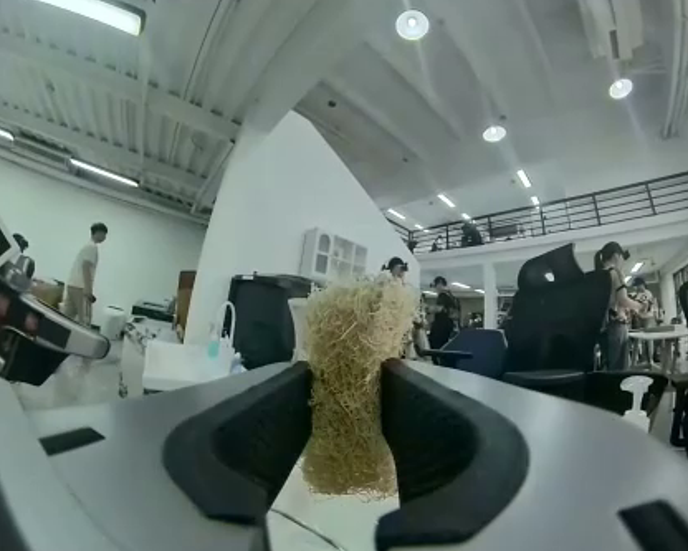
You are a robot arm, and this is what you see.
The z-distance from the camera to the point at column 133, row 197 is 3.7 m.
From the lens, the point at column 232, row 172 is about 1.9 m away.
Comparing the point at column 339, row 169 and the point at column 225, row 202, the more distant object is the point at column 339, row 169.
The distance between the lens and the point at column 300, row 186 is 3.2 m.
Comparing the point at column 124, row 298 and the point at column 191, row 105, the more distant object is the point at column 124, row 298.
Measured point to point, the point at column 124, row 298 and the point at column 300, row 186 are 3.9 m apart.
